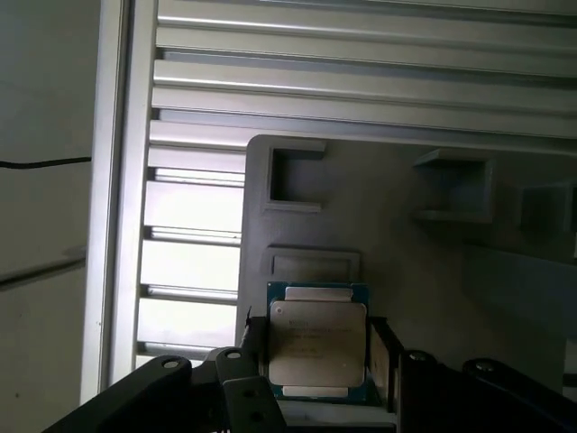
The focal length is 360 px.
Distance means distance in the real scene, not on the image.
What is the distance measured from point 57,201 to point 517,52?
46.15 inches

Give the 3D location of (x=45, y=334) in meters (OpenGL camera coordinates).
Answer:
(-0.735, -0.342, -1.062)

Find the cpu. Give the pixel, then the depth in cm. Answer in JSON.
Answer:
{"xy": [317, 346], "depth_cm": 15.4}

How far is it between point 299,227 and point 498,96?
157mm

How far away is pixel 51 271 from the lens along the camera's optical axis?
1.050 meters

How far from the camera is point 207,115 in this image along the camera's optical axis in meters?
0.235

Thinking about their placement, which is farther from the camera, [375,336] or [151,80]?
[151,80]

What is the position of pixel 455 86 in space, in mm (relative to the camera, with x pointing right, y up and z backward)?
(110, 89, -233)

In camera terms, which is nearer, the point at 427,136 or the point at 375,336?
the point at 375,336

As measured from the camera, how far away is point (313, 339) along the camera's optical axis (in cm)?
15.4

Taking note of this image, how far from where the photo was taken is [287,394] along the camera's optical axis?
0.517ft

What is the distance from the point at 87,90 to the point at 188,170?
1.018m

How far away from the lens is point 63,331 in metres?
1.060

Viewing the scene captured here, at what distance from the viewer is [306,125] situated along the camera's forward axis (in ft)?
0.771

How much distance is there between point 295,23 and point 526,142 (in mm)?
172

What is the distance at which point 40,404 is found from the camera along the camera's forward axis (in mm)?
1085

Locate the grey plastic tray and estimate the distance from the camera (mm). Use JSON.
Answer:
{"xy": [397, 234], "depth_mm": 230}

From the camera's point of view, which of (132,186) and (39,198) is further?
(39,198)

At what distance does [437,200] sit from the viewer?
22.9 centimetres
